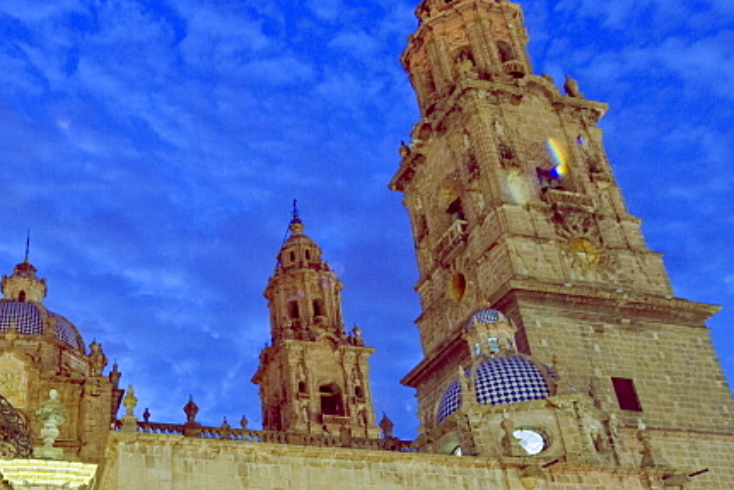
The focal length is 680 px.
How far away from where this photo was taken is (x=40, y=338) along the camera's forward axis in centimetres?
2808

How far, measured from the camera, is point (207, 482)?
54.3ft

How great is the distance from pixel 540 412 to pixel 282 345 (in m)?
18.0

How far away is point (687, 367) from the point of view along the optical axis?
31.0 m

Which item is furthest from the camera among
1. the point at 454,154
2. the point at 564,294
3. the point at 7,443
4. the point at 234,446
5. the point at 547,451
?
the point at 454,154

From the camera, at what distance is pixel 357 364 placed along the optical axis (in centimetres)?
3881

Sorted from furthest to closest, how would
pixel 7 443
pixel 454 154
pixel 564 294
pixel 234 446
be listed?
1. pixel 454 154
2. pixel 564 294
3. pixel 234 446
4. pixel 7 443

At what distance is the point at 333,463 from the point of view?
18.4m

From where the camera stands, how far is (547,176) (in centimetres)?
3520

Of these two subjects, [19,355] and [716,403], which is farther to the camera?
[716,403]

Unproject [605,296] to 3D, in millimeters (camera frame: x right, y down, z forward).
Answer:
(8938, 2411, 30882)

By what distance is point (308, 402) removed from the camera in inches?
1417

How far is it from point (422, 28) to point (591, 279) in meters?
18.4

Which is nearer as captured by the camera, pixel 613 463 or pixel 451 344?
pixel 613 463

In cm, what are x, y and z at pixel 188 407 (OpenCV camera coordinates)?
(-601, 551, 2205)

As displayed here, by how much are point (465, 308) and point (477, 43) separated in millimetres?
15356

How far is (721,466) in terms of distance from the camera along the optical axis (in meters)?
28.5

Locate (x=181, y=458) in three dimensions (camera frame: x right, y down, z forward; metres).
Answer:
(-4.71, 5.51, 16.51)

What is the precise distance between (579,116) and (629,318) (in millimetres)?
11908

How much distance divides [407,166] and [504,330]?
14.8 m

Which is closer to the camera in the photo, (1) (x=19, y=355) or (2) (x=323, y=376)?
(1) (x=19, y=355)

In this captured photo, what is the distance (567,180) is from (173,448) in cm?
2432

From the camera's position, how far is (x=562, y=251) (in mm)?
32132
